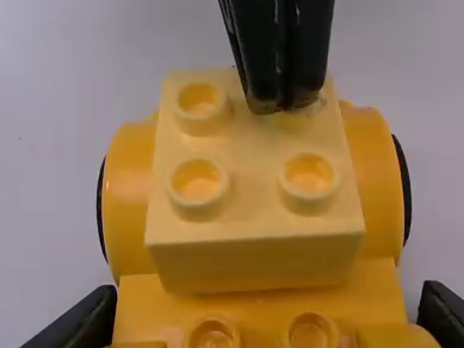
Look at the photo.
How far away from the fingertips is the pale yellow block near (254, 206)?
Close to 3.6 centimeters.
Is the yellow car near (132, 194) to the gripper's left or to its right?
Left, that's it.
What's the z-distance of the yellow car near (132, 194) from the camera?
I'd say 8.3 centimeters.
